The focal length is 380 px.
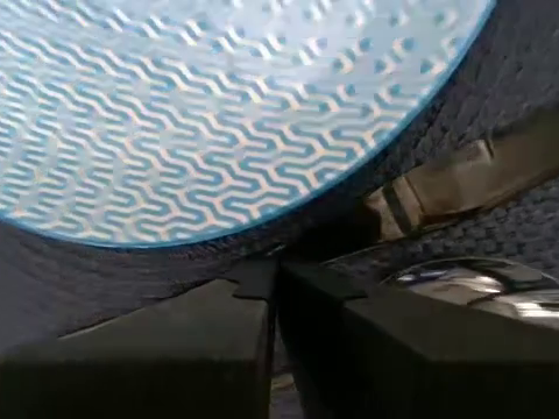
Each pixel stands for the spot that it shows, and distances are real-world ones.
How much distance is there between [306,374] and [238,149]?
68 mm

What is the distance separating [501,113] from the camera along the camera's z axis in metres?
0.12

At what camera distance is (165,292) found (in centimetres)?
13.8

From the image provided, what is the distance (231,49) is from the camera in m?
0.12

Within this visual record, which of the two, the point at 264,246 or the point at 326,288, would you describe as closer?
the point at 326,288

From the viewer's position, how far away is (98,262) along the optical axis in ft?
0.46

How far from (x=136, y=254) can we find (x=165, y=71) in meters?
0.07

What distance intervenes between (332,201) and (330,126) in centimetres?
2.8

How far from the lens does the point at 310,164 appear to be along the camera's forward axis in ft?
0.38

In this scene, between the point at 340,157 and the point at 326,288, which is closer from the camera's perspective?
the point at 326,288

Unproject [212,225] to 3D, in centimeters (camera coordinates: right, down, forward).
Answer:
(-2.1, 0.5, 11.8)

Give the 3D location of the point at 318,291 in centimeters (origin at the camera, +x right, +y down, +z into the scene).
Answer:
(0.7, 1.6, 7.4)

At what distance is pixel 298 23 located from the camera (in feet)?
0.38

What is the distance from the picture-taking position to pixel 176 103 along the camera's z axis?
121 mm

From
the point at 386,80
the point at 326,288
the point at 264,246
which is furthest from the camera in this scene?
the point at 264,246

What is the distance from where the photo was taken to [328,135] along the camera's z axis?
4.52 inches

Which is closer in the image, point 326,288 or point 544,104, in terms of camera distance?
point 326,288

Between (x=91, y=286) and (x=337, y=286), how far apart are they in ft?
0.36

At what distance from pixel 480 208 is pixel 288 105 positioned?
2.79 inches

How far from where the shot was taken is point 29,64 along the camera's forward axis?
12.3cm

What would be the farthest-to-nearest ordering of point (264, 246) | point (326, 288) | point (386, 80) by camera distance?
point (264, 246)
point (386, 80)
point (326, 288)

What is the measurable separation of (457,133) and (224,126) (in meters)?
0.07

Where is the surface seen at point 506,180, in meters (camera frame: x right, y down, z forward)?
(0.072, -0.009, 0.127)
